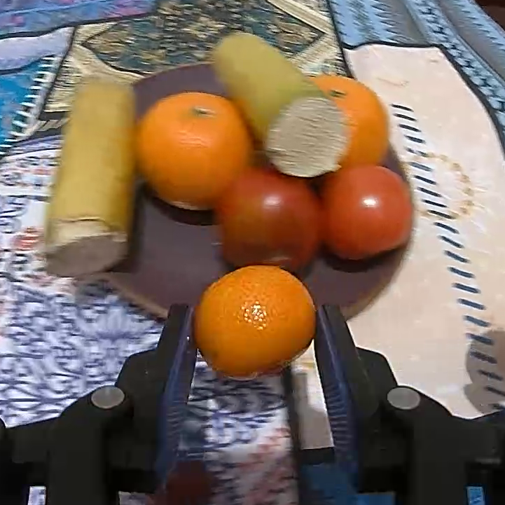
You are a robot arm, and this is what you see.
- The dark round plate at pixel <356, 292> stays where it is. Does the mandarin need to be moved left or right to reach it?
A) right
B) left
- A)
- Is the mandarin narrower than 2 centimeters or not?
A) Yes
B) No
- B)
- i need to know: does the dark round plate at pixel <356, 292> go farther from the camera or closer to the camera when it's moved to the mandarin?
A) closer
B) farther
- A)
